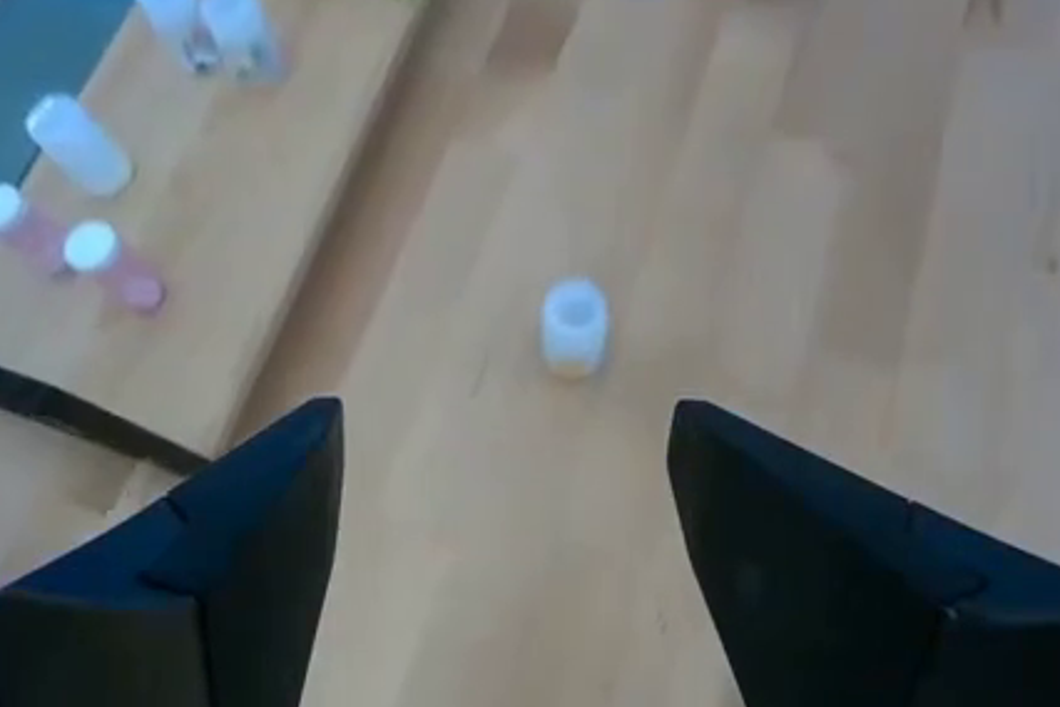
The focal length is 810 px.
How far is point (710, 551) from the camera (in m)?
0.094
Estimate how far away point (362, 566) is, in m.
0.424
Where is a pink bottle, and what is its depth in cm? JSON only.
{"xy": [8, 217], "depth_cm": 41.7}
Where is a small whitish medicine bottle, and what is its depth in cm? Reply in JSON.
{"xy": [68, 135], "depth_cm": 44.1}
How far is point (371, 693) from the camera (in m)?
0.399
